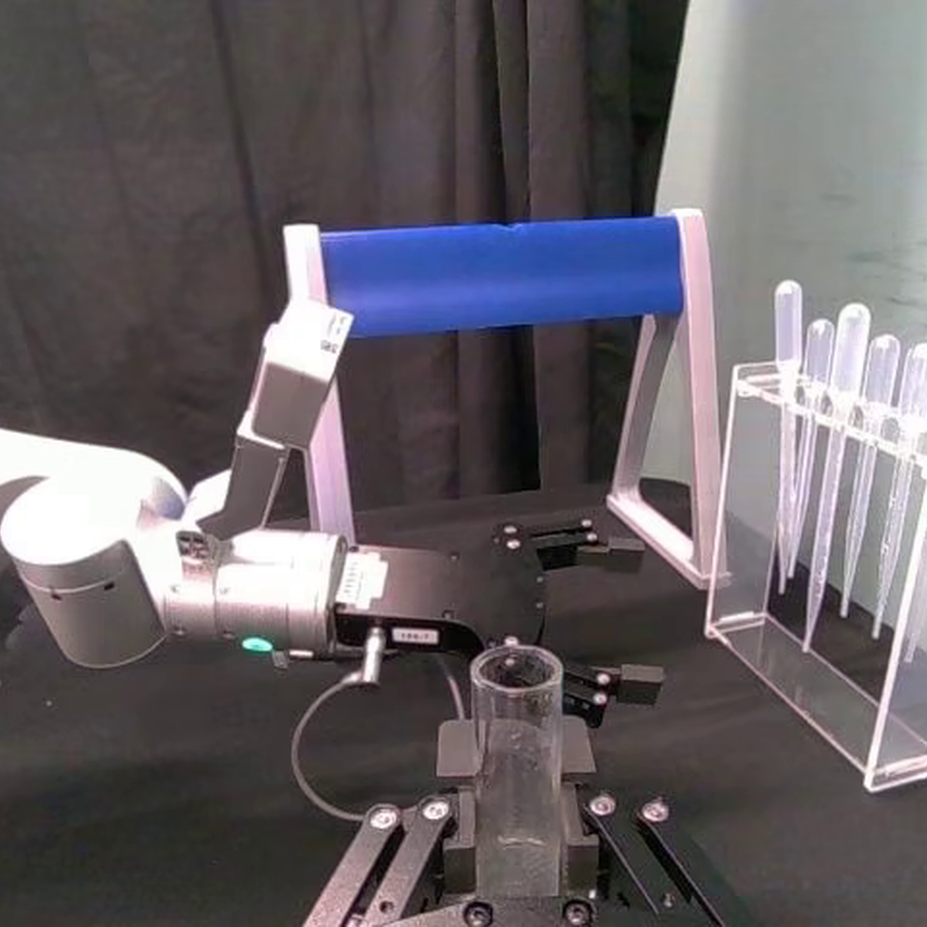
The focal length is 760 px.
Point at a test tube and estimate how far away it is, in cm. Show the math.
Pixel: (508, 870)
Edges: (479, 771), (561, 771)
Apparent size = 561 - 479 = 82 px
Actual size ~ 1.6 cm
Distance from the camera = focal length * actual size / apparent size = 760 * 1.6 / 82 = 14.8 cm
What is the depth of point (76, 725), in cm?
46.4
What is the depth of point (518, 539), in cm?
38.3
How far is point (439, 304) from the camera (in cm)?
50.7
